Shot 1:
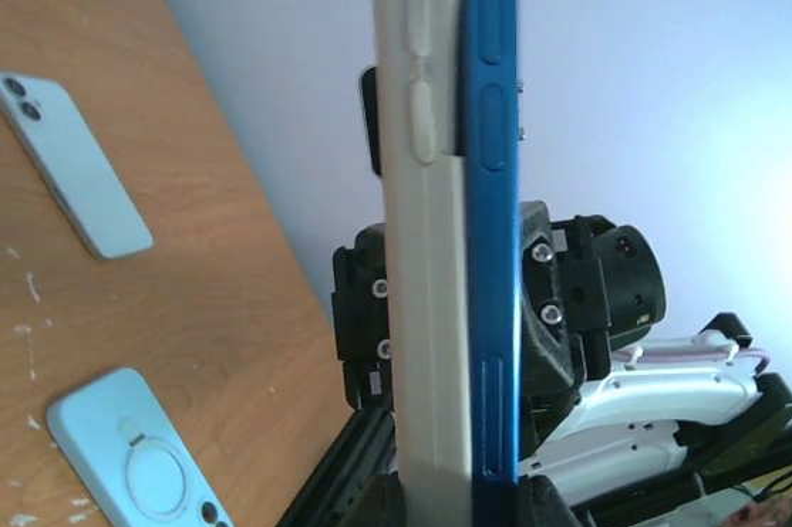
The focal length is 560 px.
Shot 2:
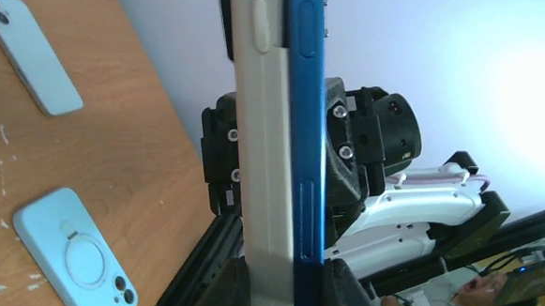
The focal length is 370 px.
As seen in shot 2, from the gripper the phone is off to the left.
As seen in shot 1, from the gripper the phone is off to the left.
